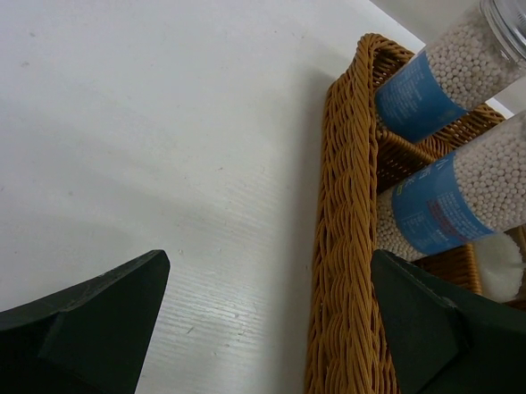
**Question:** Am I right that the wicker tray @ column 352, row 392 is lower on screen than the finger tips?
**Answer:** yes

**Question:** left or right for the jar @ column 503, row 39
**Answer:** right

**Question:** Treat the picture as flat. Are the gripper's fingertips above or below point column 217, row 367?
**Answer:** above

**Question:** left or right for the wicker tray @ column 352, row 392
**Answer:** right

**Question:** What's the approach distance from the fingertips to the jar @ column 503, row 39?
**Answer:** ~0.133 m

